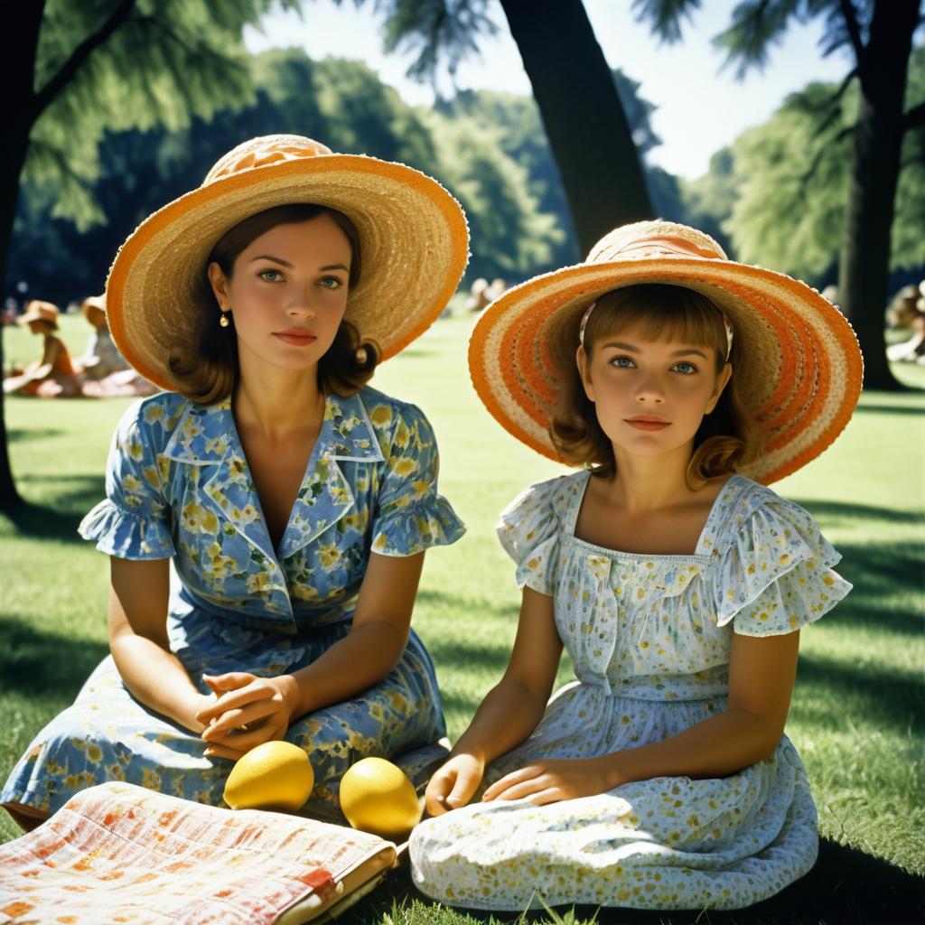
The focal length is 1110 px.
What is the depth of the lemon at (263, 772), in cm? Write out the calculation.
Opposite edges: (225, 782), (314, 782)
Physical span: about 22.6 cm
Apparent span = 314 - 225 = 89 px
Distance = focal length * physical span / apparent span = 1110 * 22.6 / 89 = 281.9 cm
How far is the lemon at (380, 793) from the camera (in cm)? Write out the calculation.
Opposite edges: (338, 800), (420, 800)
Physical span: about 21.1 cm
Apparent span = 420 - 338 = 82 px
Distance = focal length * physical span / apparent span = 1110 * 21.1 / 82 = 285.6 cm
